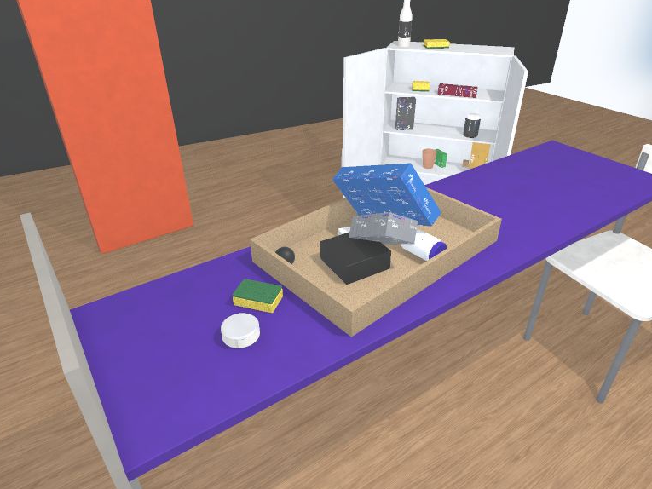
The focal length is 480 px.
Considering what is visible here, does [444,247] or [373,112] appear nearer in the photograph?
[444,247]

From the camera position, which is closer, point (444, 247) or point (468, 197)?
point (444, 247)

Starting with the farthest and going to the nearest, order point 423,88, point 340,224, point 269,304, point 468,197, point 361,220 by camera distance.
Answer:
point 423,88 → point 468,197 → point 340,224 → point 361,220 → point 269,304

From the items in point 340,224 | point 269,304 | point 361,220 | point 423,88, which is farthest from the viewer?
point 423,88

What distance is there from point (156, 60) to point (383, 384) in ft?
6.379

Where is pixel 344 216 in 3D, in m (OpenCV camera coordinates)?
(0.060, -0.088, 1.506)

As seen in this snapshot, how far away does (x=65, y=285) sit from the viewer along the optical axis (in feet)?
8.240

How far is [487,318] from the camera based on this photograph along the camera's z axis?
2.263 metres

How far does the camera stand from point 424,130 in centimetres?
256.7

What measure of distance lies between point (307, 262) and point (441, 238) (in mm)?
414

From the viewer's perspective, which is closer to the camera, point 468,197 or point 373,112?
point 468,197

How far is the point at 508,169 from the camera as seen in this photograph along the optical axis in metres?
1.832

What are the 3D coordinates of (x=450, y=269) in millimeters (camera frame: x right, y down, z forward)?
(336, 68, 1281)

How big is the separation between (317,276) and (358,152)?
1.364m

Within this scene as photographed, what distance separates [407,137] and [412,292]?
1737mm

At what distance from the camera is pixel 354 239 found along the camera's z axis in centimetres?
130.8

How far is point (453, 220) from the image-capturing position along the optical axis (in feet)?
4.892

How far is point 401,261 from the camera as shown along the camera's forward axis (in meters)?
1.321

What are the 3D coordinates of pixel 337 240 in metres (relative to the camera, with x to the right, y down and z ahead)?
(0.031, -0.011, 1.305)

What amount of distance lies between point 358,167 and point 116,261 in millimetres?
1866

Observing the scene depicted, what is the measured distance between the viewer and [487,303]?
92.52 inches

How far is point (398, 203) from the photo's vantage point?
1299 mm

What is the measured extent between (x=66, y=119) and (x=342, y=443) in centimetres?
197.9
